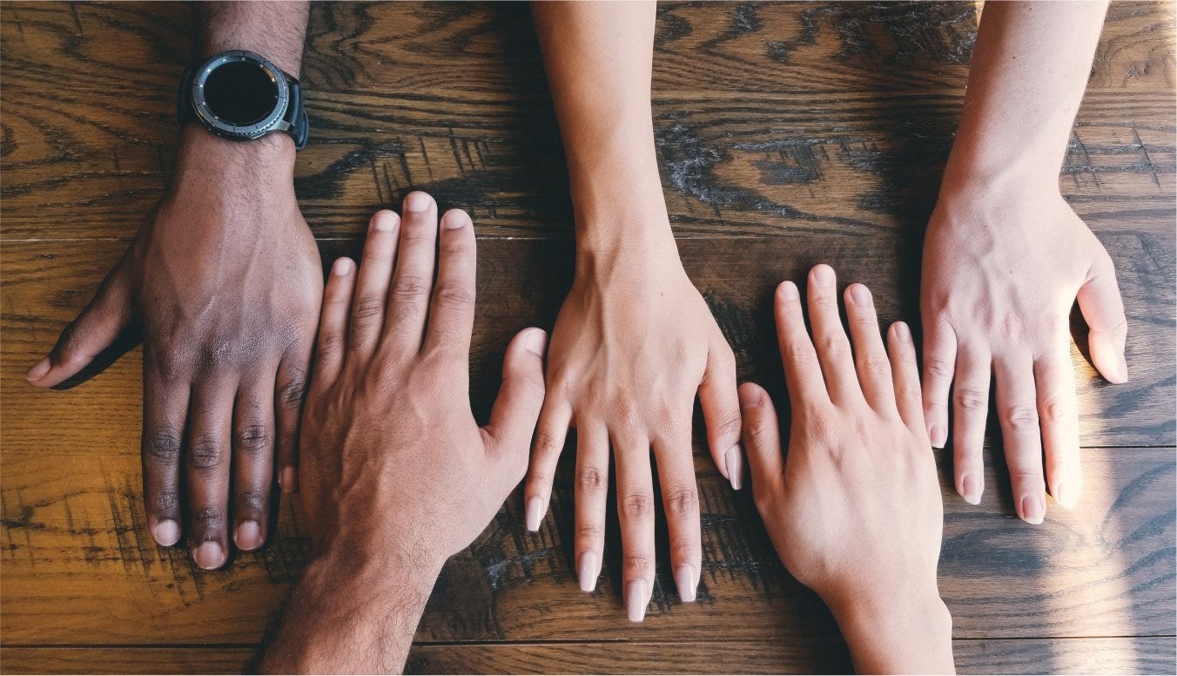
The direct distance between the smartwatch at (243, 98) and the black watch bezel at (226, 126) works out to 0.020 m.
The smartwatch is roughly 0.042 m across.
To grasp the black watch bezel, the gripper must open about 0.046 m.
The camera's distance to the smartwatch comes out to 0.400 m.
